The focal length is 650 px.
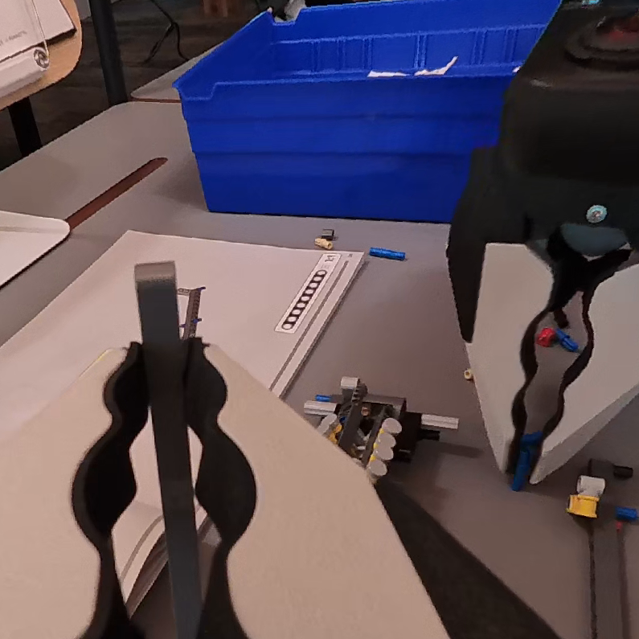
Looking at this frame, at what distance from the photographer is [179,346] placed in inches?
5.05

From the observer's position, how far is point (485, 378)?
28.3 centimetres

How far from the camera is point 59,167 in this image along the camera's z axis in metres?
0.663

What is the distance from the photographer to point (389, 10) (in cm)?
63.7

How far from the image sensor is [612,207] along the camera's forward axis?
0.821ft

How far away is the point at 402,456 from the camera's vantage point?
297 millimetres

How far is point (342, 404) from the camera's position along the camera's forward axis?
32.8cm

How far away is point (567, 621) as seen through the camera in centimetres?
24.8

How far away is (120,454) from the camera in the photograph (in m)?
0.099
